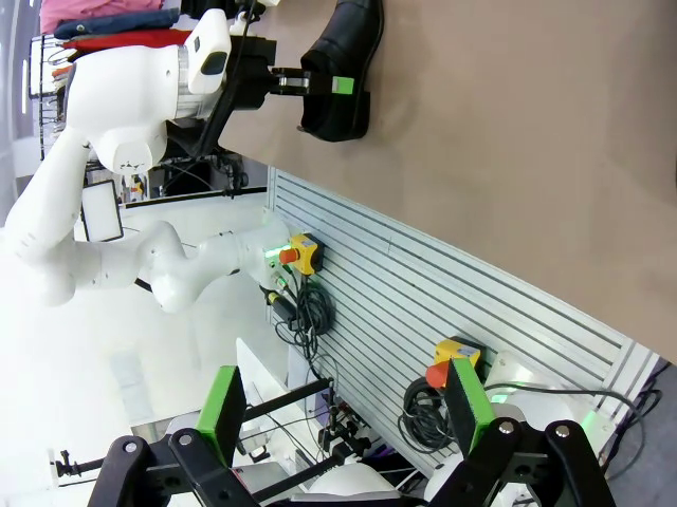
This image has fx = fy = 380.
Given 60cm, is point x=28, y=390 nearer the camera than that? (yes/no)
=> no
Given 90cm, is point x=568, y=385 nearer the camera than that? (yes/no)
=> yes
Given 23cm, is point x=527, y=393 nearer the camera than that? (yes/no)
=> no
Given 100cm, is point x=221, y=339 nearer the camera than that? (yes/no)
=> no
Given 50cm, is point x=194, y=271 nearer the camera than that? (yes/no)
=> no
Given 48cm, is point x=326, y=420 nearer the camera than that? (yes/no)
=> no
